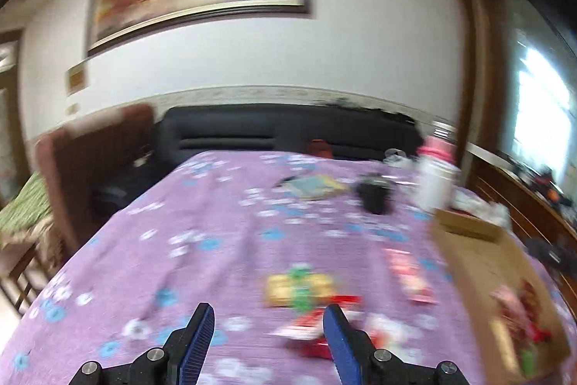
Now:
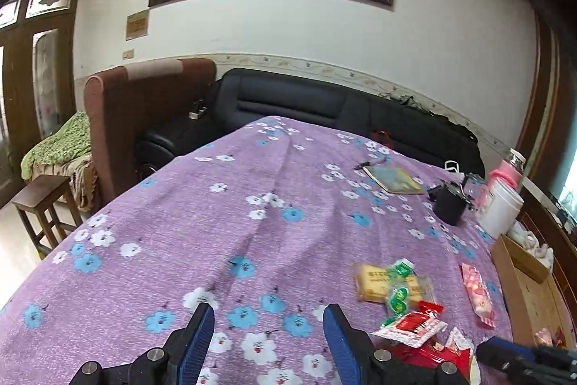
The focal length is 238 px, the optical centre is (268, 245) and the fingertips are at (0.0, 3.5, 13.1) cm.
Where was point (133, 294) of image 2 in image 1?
[89, 332]
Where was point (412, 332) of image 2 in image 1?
[309, 327]
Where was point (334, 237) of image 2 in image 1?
[245, 256]
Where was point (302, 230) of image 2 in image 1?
[217, 256]
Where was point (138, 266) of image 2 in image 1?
[91, 310]
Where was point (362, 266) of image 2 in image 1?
[269, 277]
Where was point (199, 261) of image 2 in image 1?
[135, 298]
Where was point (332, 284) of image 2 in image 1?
[242, 297]
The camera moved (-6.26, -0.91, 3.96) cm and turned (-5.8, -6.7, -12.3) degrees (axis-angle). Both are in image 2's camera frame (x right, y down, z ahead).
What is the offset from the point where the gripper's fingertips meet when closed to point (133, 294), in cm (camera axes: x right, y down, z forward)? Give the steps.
Match in image 1: (89, 332)
Lens distortion: too large to triangulate
Depth by eye ~ 16.4 cm
Right of the camera ~ -10.7 cm
Down from the camera ~ 3.9 cm
Offset = (right, down, depth) - fingertips = (-10.7, 3.9, 16.4) - (0.0, 3.5, 13.1) = (-10.7, 0.4, 3.3) cm
Between the fingers? no
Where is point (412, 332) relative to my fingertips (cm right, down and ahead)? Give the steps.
Match in image 1: (309, 327)
Lens distortion: too large to triangulate
Depth by eye ~ 14.4 cm
Right of the camera ~ 10.6 cm
Down from the camera ~ 6.4 cm
Offset = (right, down, depth) - fingertips = (10.6, 6.4, 14.4) - (0.0, 3.5, 13.1) = (10.6, 2.9, 1.3) cm
Between the fingers? no
